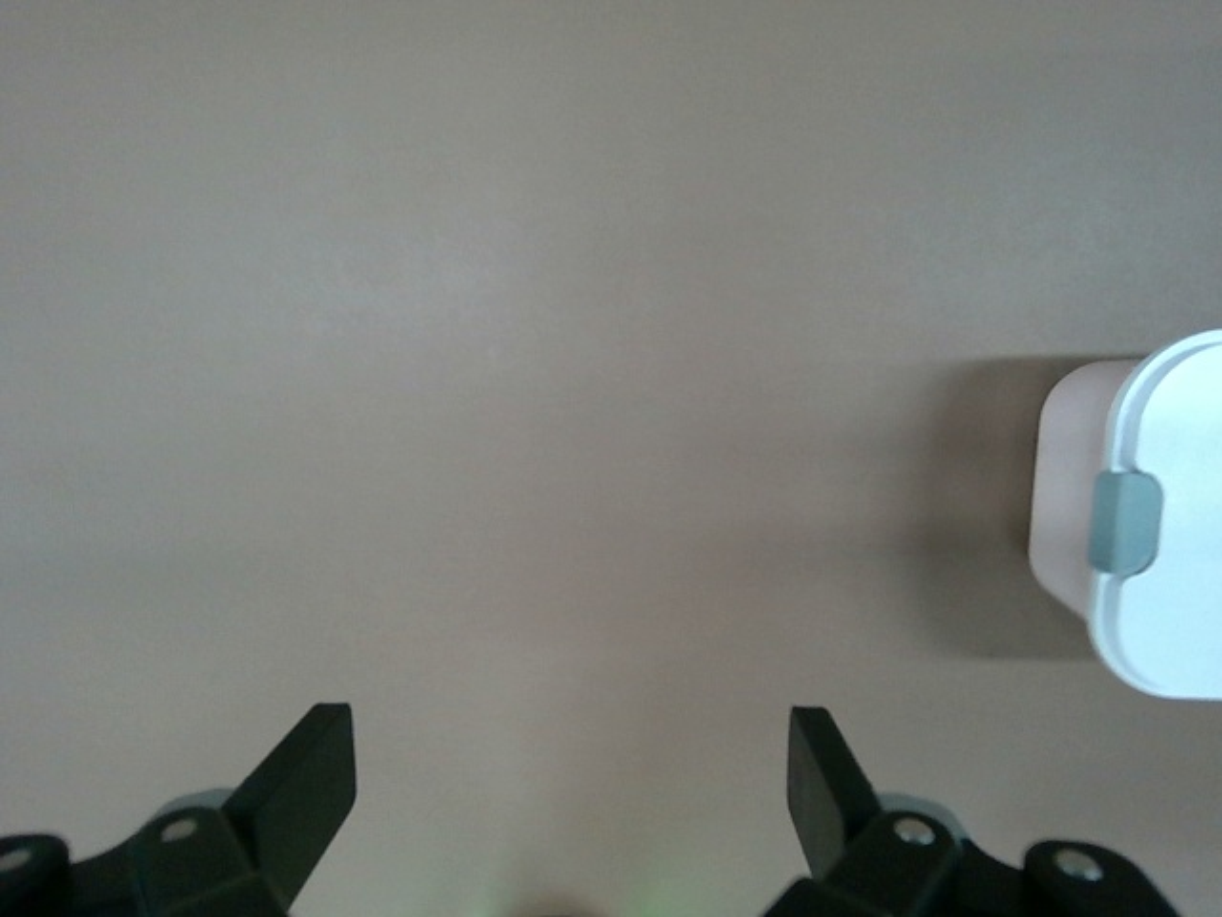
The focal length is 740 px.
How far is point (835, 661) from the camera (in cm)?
64.1
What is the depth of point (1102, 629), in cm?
47.4
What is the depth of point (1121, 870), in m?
0.094
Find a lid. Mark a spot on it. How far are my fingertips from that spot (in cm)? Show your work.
Where the fingertips would meet: pixel (570, 746), depth ≈ 16.4 cm
Lid: pixel (1156, 520), depth ≈ 45.3 cm
Forward = object depth - fingertip depth = 45.3 - 16.4 = 28.9 cm
Right of the fingertips ≈ 34.4 cm
Down from the fingertips ≈ -2.9 cm
Total distance = √(forward² + right² + down²) = √(28.9² + 34.4² + (-2.9)²) = 45.0 cm
